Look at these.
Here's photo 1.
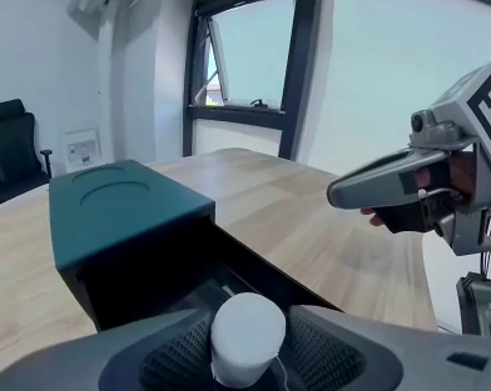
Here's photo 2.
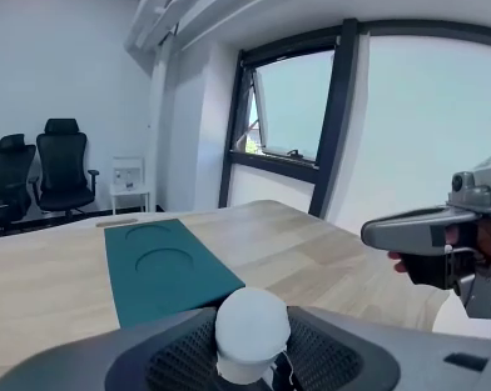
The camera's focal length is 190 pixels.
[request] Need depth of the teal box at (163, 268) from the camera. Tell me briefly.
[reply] About 23.6 centimetres.
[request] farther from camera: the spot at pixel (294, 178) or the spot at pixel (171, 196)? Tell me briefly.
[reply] The spot at pixel (171, 196) is more distant.
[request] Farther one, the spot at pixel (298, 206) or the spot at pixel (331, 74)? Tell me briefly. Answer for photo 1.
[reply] I'd go with the spot at pixel (331, 74).
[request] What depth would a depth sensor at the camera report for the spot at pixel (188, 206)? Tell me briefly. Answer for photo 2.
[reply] Maybe 170.2 centimetres.
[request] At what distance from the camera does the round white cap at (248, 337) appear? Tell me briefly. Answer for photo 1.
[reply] It's about 7.7 centimetres away.
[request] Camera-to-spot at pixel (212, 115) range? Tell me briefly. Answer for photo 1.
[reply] Approximately 134.0 centimetres.
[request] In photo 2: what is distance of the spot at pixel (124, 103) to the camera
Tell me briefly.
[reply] Roughly 190.3 centimetres from the viewpoint.
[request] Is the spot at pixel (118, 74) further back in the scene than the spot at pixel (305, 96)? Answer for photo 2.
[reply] Yes.
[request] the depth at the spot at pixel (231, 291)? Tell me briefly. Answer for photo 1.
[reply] It's about 17.6 centimetres away.
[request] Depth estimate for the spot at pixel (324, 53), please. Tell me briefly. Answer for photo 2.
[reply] The depth is 102.7 centimetres.
